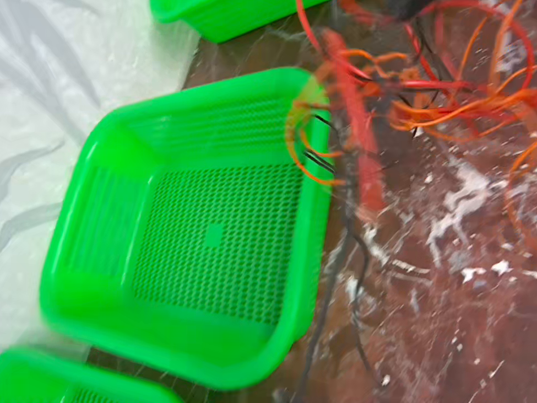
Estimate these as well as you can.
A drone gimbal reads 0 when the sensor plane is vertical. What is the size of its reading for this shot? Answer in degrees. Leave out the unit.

49

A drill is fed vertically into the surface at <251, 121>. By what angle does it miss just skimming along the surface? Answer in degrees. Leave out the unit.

12

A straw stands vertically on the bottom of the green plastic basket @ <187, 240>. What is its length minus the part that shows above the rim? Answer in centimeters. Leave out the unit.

9.3

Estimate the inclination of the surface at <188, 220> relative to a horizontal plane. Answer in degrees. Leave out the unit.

1

